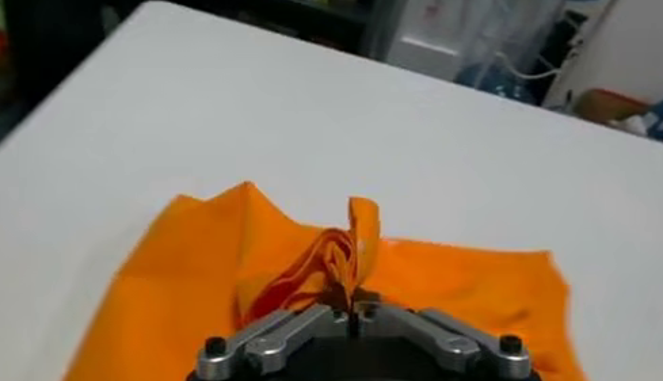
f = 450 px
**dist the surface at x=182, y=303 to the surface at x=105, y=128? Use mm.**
Approximately 207 mm.

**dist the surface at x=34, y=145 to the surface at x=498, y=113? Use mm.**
Approximately 572 mm.

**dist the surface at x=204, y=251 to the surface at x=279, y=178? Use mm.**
Approximately 130 mm.

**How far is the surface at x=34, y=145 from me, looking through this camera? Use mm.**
About 363 mm.

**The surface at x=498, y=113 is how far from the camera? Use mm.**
About 650 mm from the camera.

